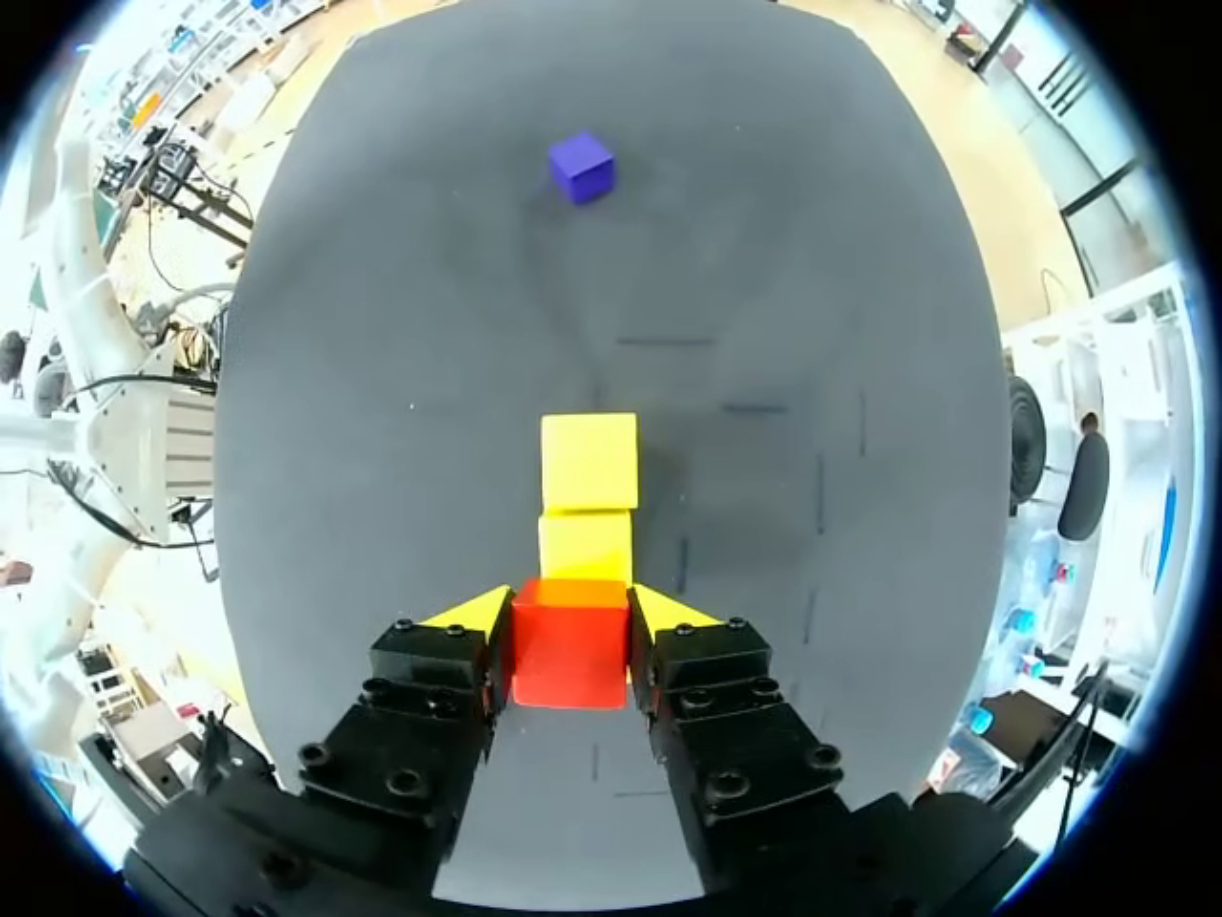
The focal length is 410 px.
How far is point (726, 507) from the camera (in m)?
0.208
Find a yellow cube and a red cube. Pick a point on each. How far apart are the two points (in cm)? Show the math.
Yellow cube: at (587, 447), depth ~ 12.4 cm
Red cube: at (569, 621), depth ~ 9.2 cm
Offset across the image ~ 4.3 cm
Depth offset = 12.4 - 9.2 = 3.2 cm
Straight-line distance = sqrt(offset across the image**2 + depth offset**2) = sqrt(4.3**2 + 3.2**2) = 5.4 cm
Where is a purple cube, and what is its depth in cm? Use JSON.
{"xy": [583, 163], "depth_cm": 19.2}
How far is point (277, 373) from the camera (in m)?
0.236
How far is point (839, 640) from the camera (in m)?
0.198
